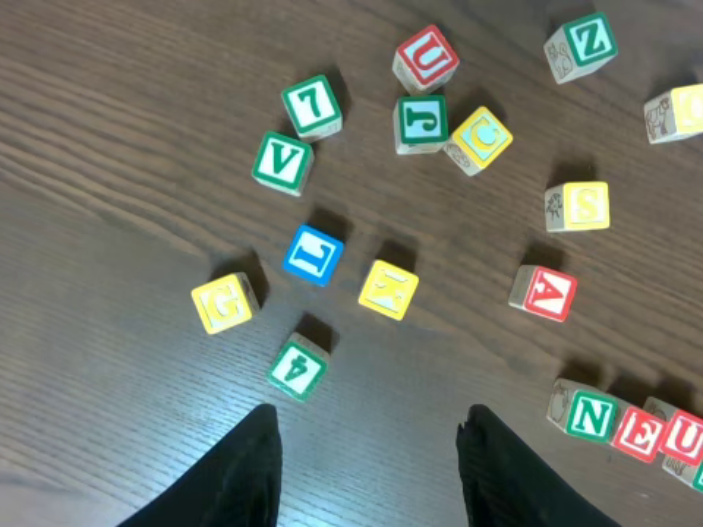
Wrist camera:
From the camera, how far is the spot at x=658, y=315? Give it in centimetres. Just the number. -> 33.2
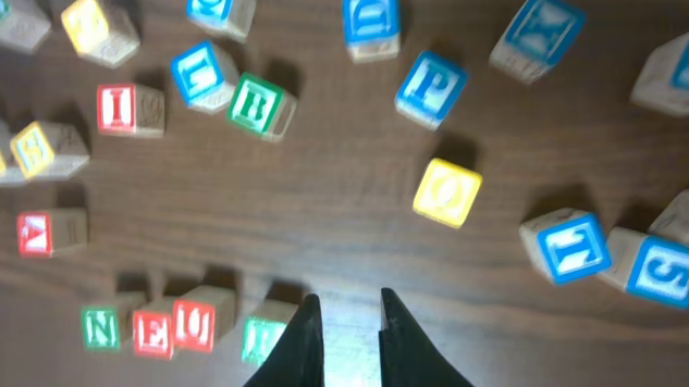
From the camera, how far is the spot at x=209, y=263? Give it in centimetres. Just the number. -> 26.2
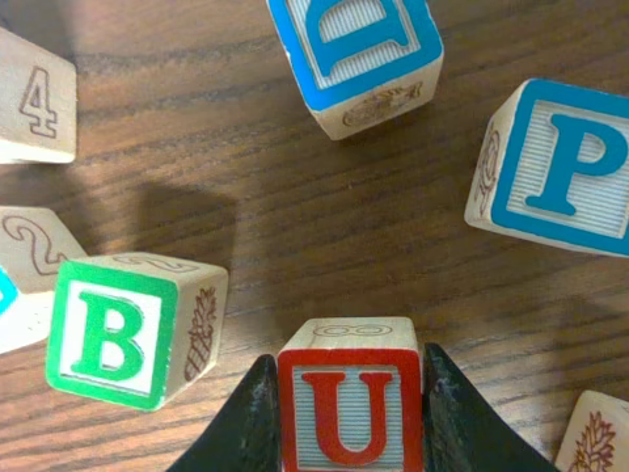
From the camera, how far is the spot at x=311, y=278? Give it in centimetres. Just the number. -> 12.1
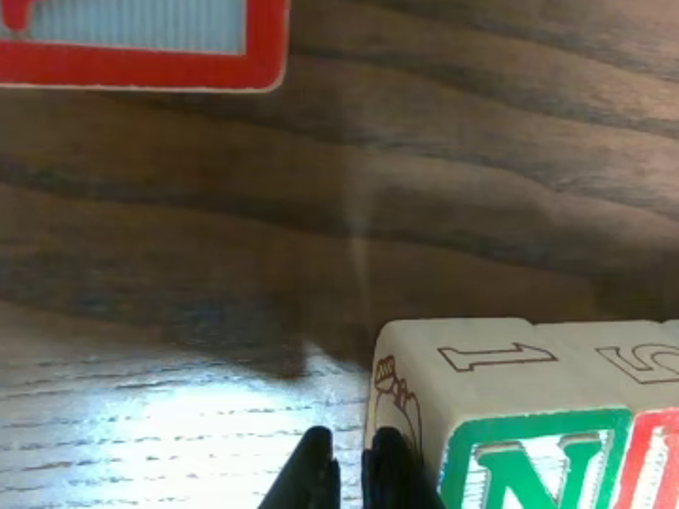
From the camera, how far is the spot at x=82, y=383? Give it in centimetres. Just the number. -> 9.7
